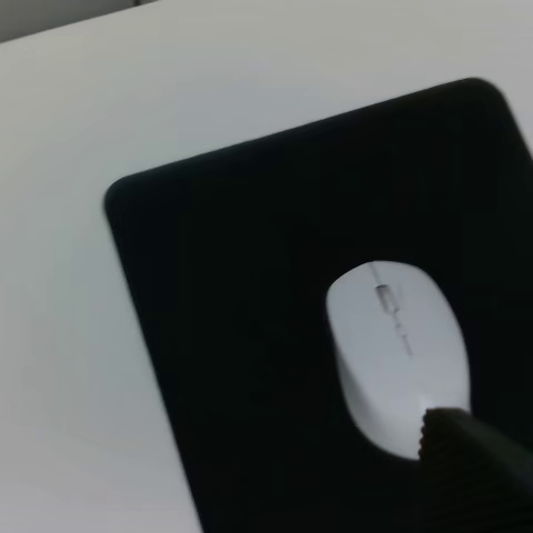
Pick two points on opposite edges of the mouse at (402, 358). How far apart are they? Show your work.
True size ≈ 5.7 cm
Endpoints: (339, 371), (465, 347)
Apparent size = √((465 − 339)² + (371 − 347)²) = 128 px
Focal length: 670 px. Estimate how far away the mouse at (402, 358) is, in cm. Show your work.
Depth = focal length × true size / apparent size = 670 × 5.7 / 128 = 29.8 cm
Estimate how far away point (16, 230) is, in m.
0.34
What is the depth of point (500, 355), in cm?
33.5
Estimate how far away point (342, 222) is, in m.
0.35
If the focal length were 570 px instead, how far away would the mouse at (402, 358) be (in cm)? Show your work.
Depth = focal length × true size / apparent size = 570 × 5.7 / 128 = 25.4 cm
